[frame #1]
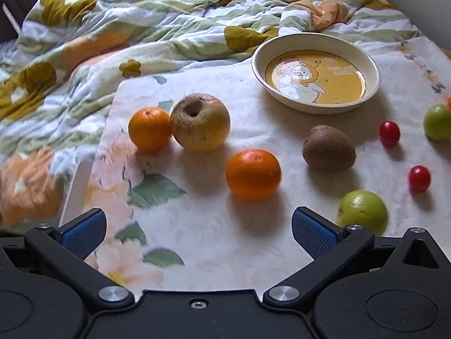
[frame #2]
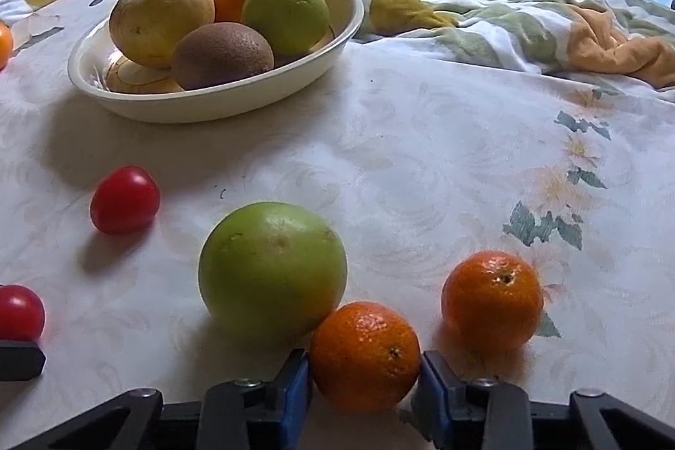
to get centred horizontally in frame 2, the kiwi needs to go right.
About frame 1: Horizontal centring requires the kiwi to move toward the left.
